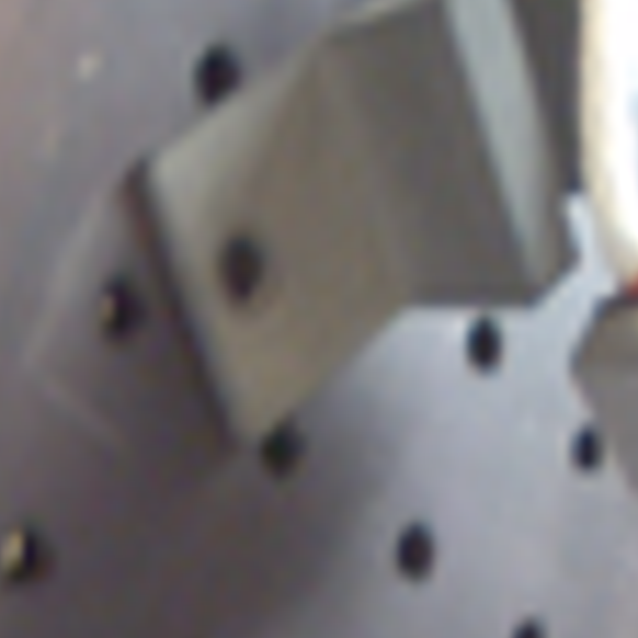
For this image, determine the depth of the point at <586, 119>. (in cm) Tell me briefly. About 13.4 cm from the camera.
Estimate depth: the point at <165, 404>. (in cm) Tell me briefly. Close to 13.9 cm.
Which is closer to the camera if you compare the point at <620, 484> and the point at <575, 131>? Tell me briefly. The point at <575, 131> is the nearer one.
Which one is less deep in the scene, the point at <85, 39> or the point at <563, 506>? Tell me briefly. The closer one is the point at <85, 39>.
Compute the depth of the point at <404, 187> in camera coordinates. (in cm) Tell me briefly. I'd estimate 14.5 cm.
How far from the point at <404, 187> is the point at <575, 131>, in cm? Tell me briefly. Just about 2.3 cm.
